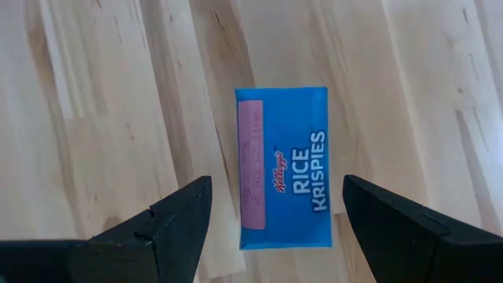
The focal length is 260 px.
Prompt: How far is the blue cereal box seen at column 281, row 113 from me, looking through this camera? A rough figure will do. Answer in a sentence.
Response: Seen from the camera, the blue cereal box seen at column 281, row 113 lies at a depth of 11 centimeters.

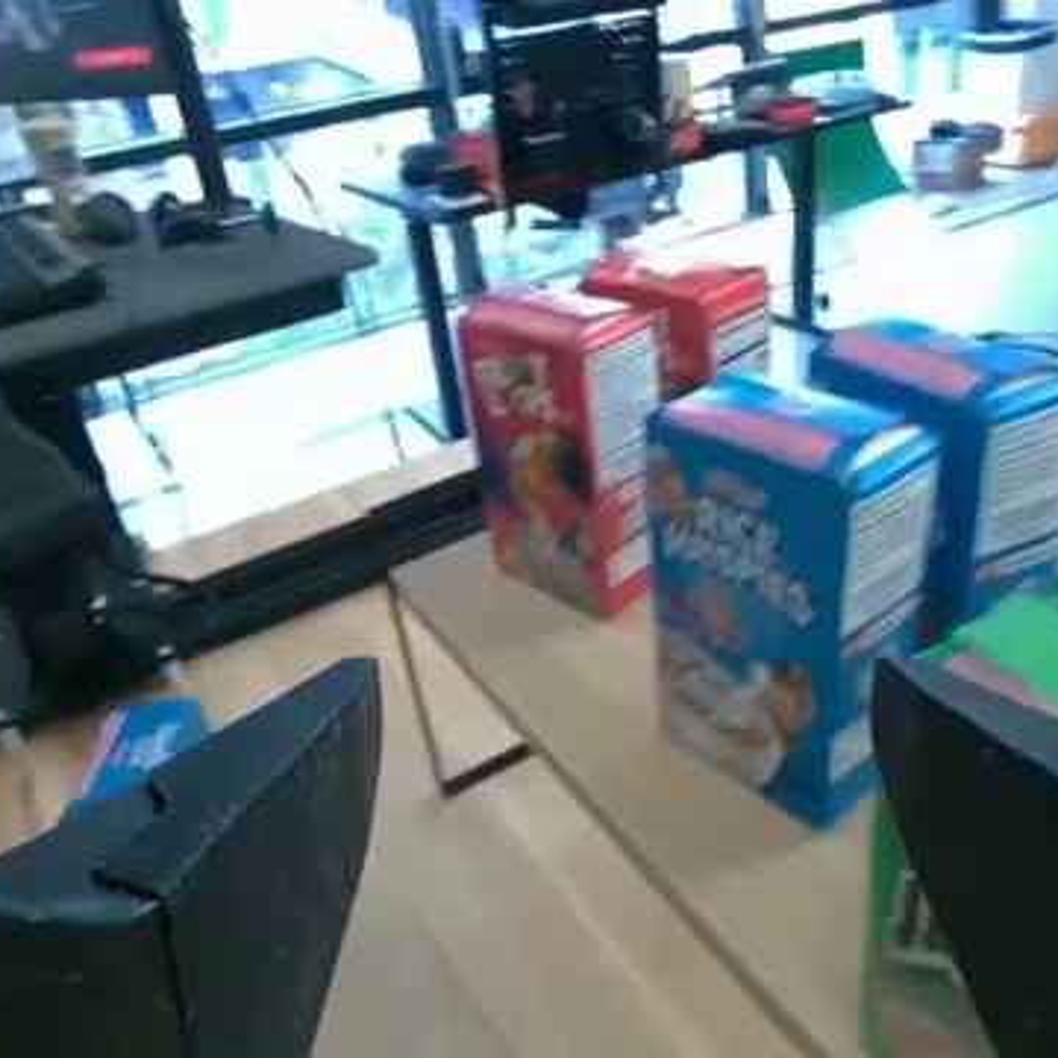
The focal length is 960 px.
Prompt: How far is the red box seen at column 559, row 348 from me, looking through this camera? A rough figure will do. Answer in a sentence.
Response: Seen from the camera, the red box seen at column 559, row 348 lies at a depth of 35 centimeters.

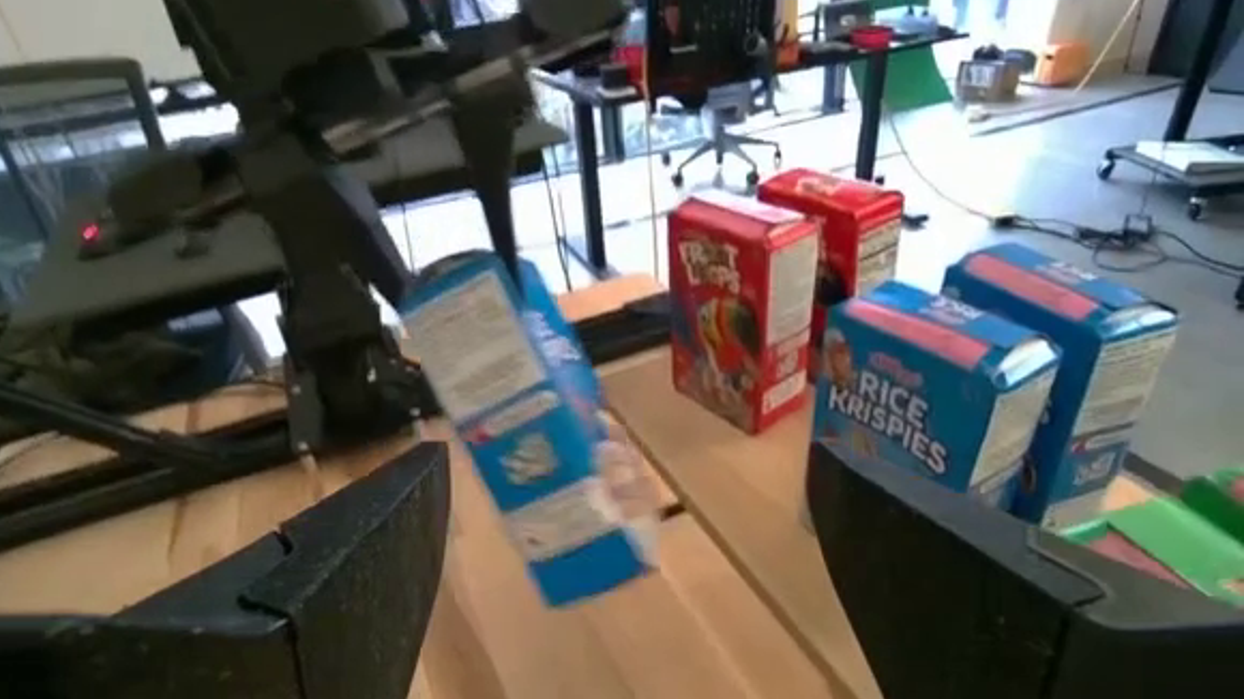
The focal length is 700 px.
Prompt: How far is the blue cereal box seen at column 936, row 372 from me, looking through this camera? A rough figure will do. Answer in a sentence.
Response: Seen from the camera, the blue cereal box seen at column 936, row 372 lies at a depth of 25 centimeters.

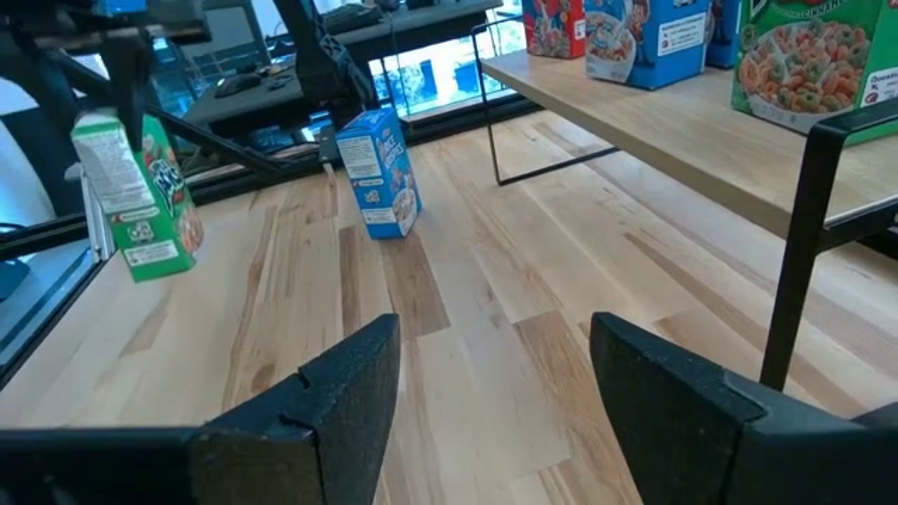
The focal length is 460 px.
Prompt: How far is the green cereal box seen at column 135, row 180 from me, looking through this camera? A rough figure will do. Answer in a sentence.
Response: Seen from the camera, the green cereal box seen at column 135, row 180 lies at a depth of 33 centimeters.

